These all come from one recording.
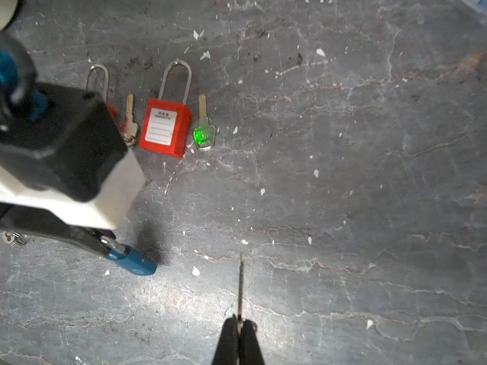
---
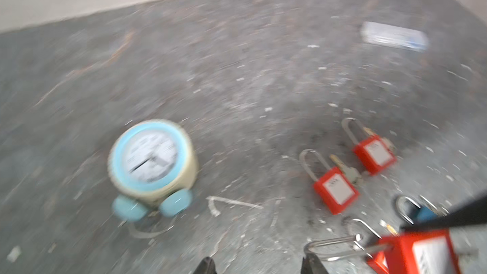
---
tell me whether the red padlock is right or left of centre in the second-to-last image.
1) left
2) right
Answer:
1) left
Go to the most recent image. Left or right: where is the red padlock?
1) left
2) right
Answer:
2) right
